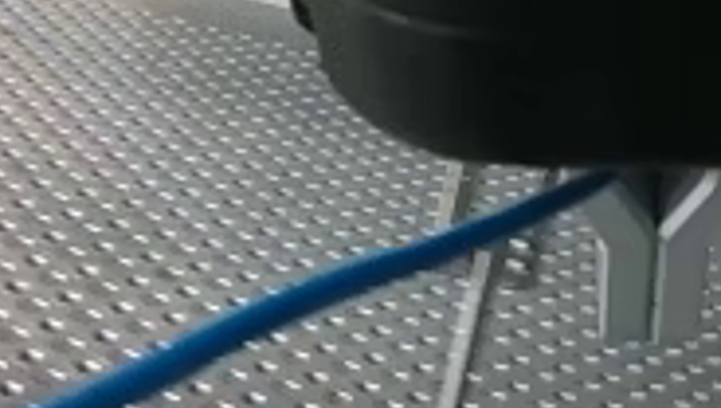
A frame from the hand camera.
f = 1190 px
distance camera the spot at pixel column 374, row 233
Give it in cm. A rough figure will do.
Answer:
58
In this picture, how far from the camera is the spot at pixel column 288, row 119? Give it in cm. A rough figure will do.
Answer:
67
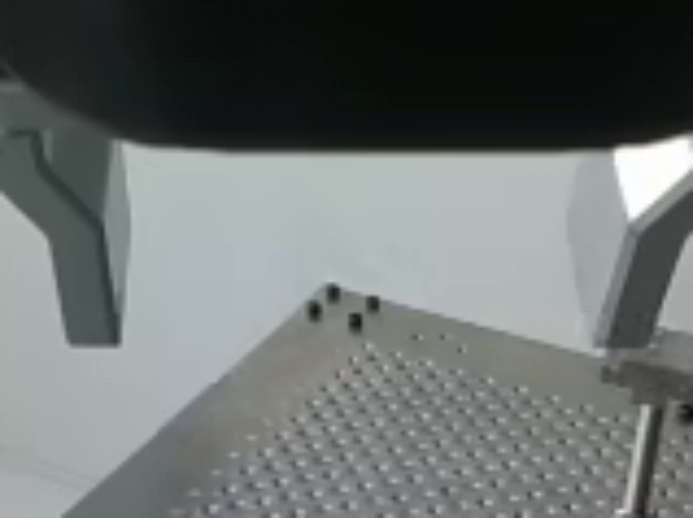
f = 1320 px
distance camera the spot at pixel column 442, row 363
Give it in cm. A rough figure will do.
Answer:
82
In this picture, how far from the camera is the spot at pixel column 254, row 337? Give it in cm. A rough figure will do.
Answer:
154
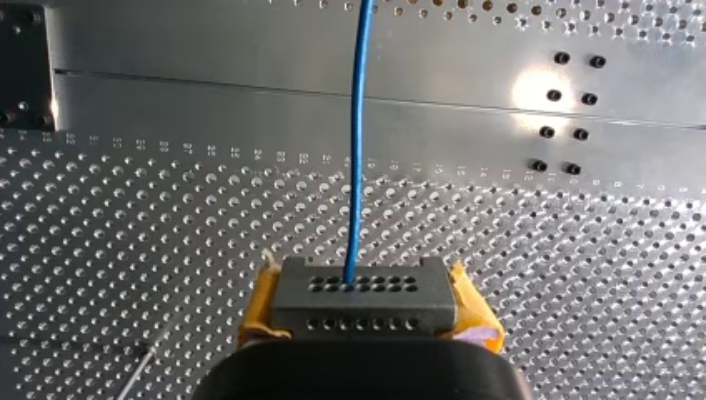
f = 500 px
distance camera the spot at pixel column 112, row 160
Give it in cm. A rough figure will do.
Answer:
44
In this picture, how far from the camera is the spot at pixel column 70, row 107? Give it in cm. A rough figure will do.
Answer:
42
